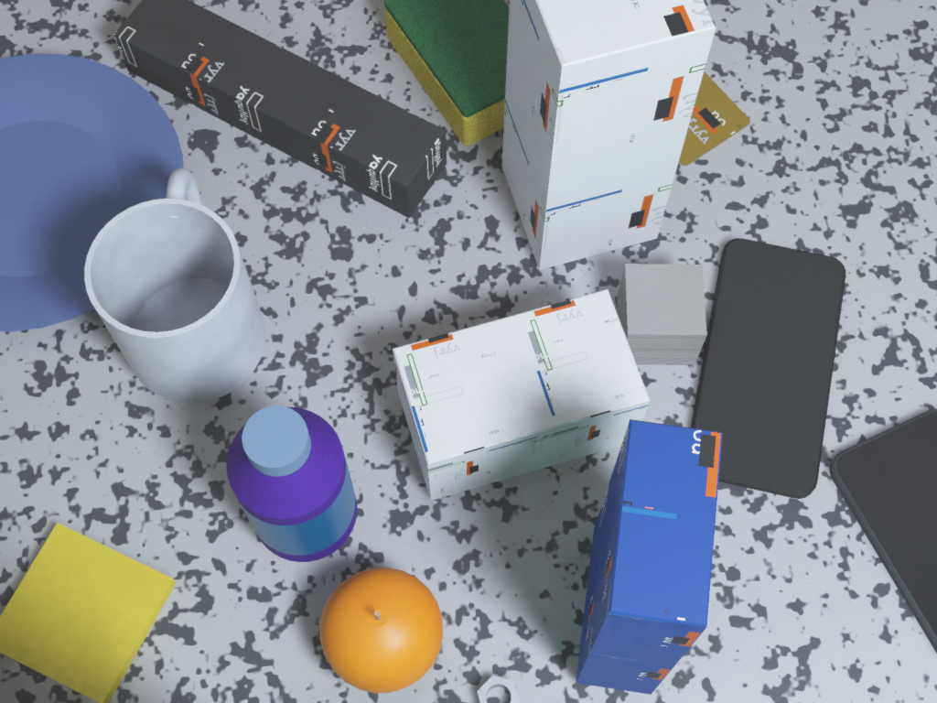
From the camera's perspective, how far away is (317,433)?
0.631 meters

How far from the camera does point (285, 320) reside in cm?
76.2

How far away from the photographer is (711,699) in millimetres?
680

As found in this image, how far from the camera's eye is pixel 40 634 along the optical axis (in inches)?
26.92

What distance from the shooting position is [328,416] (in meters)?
0.740

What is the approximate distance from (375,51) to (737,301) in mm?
275

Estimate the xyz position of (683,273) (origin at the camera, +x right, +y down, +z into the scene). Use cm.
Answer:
(11.7, -4.3, 72.7)

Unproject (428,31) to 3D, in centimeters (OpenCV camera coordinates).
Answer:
(-2.4, -19.0, 79.4)

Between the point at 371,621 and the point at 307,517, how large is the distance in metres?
0.058

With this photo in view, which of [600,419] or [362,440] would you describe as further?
[362,440]

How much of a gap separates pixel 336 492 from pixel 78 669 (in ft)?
0.550

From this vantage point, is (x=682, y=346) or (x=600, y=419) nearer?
(x=600, y=419)

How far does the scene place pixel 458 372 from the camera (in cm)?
68.0

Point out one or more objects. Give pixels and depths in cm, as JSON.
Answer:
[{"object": "box", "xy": [651, 557], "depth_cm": 53.1}]

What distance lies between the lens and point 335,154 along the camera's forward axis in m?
0.767

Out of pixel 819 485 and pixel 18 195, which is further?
pixel 18 195

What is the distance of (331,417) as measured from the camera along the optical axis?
2.426 feet

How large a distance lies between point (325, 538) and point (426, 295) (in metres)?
0.163
